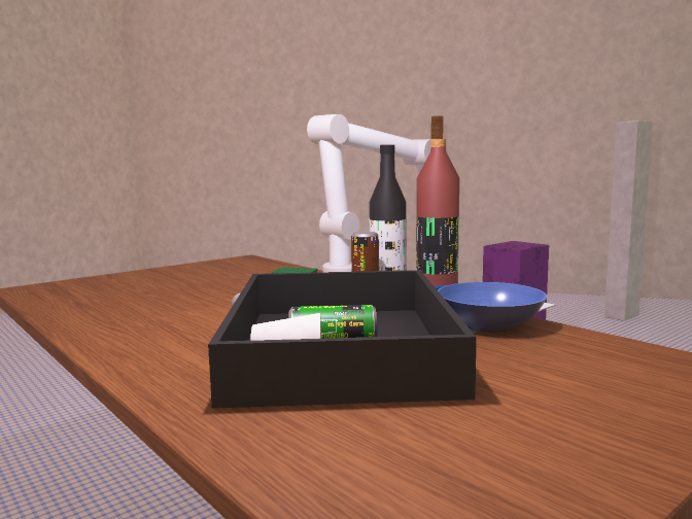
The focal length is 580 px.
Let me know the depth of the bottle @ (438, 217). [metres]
1.16 m.
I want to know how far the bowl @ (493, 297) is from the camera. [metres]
1.03 m.
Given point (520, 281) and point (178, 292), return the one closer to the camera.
Point (178, 292).
